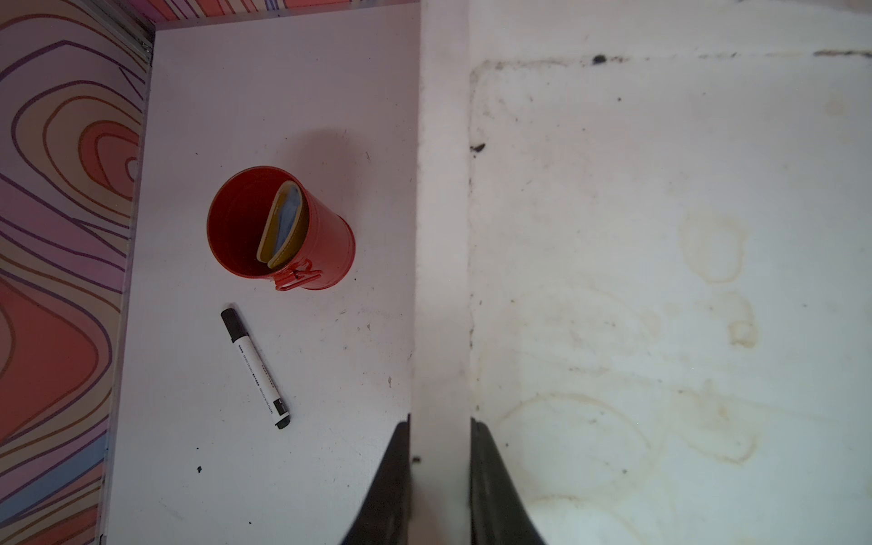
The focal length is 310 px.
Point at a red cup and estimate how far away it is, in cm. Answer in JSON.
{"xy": [319, 265], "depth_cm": 29.7}
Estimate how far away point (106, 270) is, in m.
0.41
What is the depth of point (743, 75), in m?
0.13
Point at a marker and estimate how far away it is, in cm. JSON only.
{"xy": [237, 332], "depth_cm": 35.9}
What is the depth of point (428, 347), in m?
0.08
